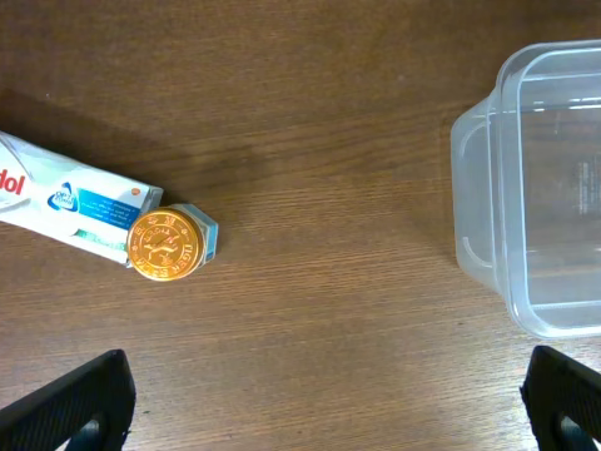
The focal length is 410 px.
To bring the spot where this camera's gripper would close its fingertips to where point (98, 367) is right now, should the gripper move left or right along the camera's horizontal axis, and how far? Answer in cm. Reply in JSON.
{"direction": "left", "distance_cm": 4.8}

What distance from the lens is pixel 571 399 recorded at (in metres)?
0.074

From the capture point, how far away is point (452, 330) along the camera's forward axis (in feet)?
0.906

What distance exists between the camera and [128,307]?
0.278 metres

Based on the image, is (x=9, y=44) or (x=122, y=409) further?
(x=9, y=44)

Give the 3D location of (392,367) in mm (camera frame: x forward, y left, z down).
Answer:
(278, -64, 99)

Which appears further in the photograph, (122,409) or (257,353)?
(257,353)

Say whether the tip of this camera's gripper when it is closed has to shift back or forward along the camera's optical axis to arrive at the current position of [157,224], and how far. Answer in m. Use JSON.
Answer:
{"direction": "forward", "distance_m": 0.127}

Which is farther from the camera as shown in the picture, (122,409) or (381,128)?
(381,128)

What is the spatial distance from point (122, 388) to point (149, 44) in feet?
0.785

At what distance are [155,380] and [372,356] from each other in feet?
0.484

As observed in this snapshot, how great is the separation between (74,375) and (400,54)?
0.845 ft

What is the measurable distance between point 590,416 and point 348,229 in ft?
0.681

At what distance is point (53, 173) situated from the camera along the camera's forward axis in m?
0.243

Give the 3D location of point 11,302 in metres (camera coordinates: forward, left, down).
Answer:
(0.279, 0.188, 0.050)

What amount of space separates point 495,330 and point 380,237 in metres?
0.106

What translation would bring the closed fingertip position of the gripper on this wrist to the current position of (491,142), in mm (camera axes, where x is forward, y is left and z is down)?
(90, -83, -73)

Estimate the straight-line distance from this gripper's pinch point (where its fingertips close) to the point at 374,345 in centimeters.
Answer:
19.4

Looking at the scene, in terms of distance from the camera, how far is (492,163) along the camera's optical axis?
181 mm

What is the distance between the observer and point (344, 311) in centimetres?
27.6

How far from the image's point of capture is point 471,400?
0.916ft

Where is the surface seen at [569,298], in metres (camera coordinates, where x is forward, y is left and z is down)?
(0.273, -0.192, 0.052)

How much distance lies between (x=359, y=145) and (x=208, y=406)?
204mm

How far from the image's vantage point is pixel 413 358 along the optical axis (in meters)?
0.278

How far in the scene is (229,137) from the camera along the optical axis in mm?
271
